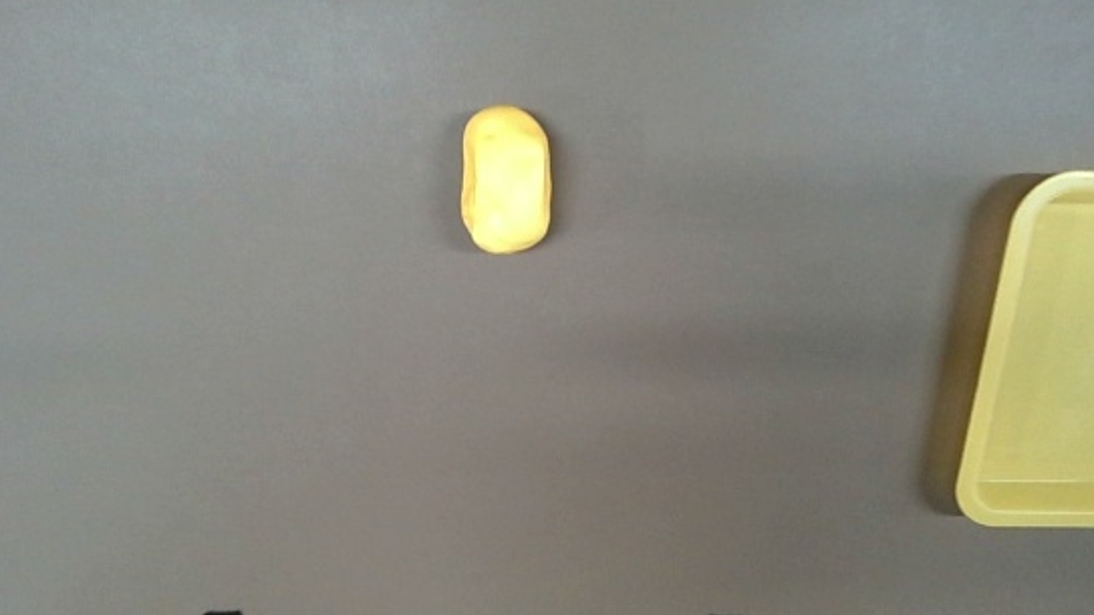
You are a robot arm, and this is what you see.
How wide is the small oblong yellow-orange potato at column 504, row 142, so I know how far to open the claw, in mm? About 52 mm
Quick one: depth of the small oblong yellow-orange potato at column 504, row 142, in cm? About 47.3 cm
